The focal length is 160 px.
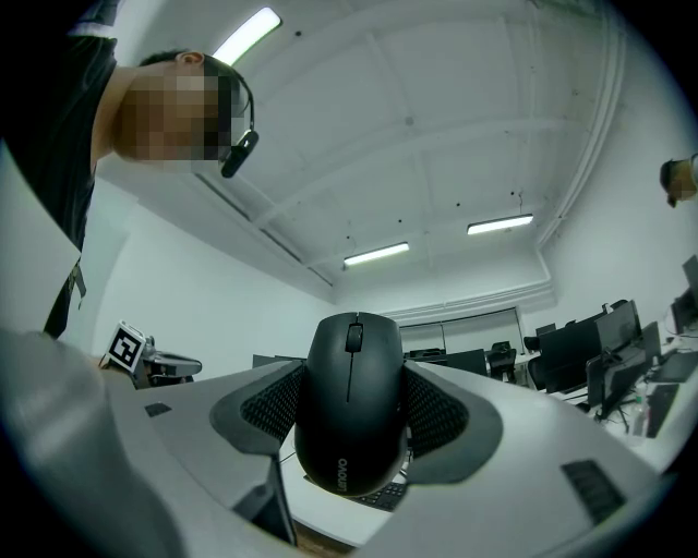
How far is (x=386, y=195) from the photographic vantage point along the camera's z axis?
240.0 centimetres

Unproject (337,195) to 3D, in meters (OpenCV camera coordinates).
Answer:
(-0.226, -1.318, 2.434)

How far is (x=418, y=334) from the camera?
12.028 feet

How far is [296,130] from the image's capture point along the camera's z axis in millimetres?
1542

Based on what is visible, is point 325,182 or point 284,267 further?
point 284,267

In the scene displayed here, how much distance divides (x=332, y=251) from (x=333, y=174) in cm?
181.8

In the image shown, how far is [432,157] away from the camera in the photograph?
5.860ft

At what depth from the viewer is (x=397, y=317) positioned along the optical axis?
137.96 inches

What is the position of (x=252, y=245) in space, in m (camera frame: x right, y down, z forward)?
(-1.748, -0.586, 2.619)

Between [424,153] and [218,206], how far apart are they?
10.331 ft

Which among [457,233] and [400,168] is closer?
[400,168]

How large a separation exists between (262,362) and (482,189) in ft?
11.800

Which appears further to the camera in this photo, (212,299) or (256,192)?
(256,192)

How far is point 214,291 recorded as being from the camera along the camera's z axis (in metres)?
1.820

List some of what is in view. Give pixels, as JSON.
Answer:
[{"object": "black mouse", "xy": [352, 401]}]

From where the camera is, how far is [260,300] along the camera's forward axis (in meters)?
2.475

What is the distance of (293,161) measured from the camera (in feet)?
6.293

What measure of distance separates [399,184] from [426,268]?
7.073 ft
